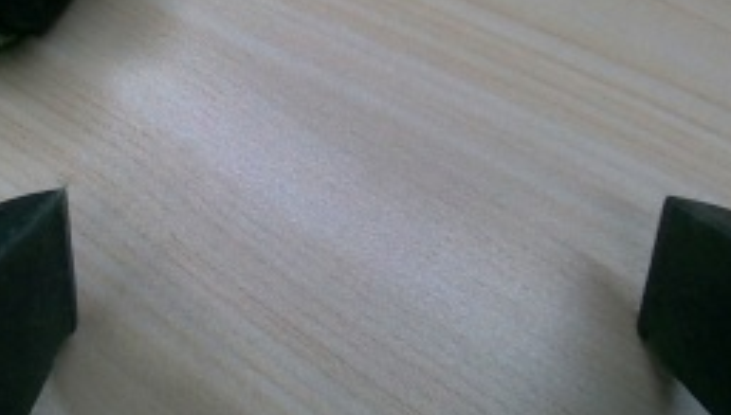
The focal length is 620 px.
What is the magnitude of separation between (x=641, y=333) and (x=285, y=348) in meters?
0.056

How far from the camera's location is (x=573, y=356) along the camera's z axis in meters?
0.102

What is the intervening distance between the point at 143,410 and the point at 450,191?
6.2cm

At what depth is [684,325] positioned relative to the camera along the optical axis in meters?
0.083

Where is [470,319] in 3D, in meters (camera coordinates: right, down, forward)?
(0.016, 0.018, 0.103)

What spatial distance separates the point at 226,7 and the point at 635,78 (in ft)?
0.273

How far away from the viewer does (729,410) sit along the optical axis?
7.7 centimetres

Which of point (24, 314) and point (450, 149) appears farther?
point (450, 149)

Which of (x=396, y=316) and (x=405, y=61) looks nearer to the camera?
(x=396, y=316)

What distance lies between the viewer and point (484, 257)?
0.107 m

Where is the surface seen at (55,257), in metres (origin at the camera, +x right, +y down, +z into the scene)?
(-0.039, 0.006, 0.074)

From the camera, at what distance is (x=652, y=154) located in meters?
0.119

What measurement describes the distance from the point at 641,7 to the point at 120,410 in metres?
0.127

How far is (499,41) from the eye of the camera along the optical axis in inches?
5.00

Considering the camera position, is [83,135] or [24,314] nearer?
[24,314]

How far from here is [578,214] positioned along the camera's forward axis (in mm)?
113

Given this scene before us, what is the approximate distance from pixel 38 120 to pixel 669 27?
0.419ft

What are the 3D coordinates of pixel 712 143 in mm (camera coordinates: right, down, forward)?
(64, -12, 122)

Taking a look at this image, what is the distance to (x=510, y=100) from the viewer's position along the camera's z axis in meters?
0.121

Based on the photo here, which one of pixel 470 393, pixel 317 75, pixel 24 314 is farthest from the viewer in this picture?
pixel 317 75

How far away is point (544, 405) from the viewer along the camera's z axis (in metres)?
0.099

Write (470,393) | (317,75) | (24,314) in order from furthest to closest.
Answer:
1. (317,75)
2. (470,393)
3. (24,314)
